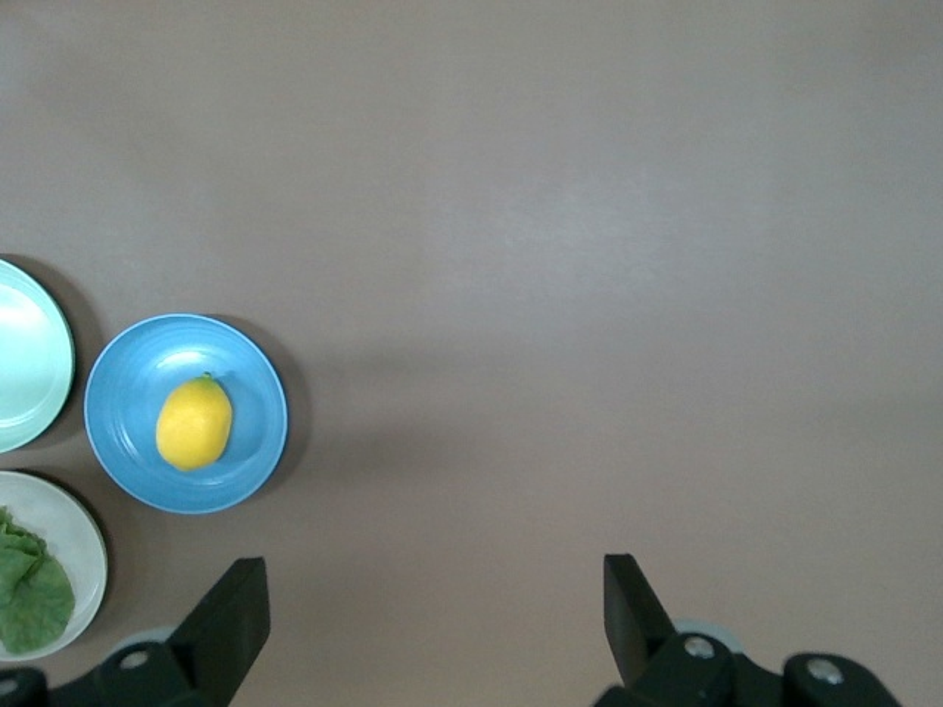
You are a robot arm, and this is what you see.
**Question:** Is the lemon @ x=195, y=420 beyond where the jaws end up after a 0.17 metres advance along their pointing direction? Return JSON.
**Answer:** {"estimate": true}

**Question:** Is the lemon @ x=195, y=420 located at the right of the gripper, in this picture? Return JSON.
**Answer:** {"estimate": false}

